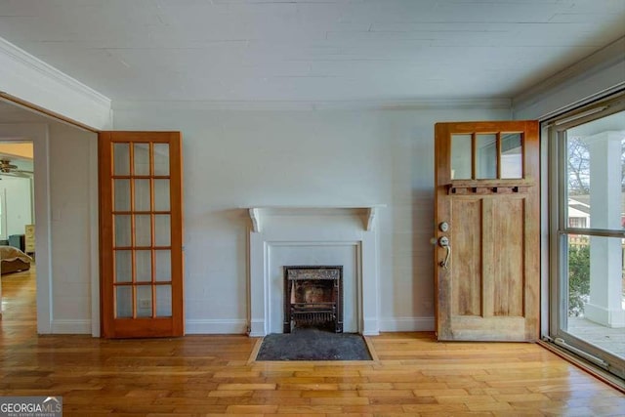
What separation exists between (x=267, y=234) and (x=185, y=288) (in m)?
0.99

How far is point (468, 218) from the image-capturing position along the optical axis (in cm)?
269

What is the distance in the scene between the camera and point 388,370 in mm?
2223

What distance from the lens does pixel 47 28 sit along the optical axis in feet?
5.57

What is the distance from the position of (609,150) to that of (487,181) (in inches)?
33.7

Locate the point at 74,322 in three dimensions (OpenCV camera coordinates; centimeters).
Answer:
(-244, 117, 295)

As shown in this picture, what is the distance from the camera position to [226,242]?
2.92m

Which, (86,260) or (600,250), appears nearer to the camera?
(600,250)

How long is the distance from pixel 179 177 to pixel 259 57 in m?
1.42

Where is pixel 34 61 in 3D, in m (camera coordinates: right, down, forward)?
(-1.97, -1.05, 2.04)

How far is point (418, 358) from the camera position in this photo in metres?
2.40

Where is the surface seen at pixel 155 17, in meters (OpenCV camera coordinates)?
(-0.88, -1.07, 1.60)

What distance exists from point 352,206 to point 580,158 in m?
2.01

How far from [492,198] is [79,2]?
10.7 ft

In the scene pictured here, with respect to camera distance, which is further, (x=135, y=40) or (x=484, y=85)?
(x=484, y=85)

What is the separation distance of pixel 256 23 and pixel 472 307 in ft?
9.44

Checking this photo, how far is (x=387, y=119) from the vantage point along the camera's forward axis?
2912 millimetres

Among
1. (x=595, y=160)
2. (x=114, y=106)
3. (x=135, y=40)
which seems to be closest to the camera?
(x=135, y=40)

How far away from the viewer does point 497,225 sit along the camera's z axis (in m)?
2.66

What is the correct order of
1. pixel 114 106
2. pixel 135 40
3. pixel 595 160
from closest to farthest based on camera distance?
pixel 135 40, pixel 595 160, pixel 114 106

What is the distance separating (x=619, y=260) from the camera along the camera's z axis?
7.45 feet

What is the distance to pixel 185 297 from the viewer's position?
9.53 feet
